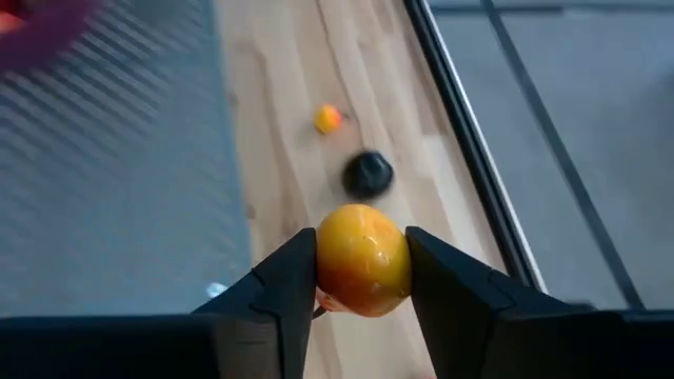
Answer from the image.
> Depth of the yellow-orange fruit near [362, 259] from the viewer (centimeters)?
9.0 cm
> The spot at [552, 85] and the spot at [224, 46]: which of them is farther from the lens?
the spot at [552, 85]
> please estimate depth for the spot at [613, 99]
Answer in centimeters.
180.1 cm
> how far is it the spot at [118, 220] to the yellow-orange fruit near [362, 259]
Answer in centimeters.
19.4 cm
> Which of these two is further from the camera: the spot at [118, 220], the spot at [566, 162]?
the spot at [566, 162]
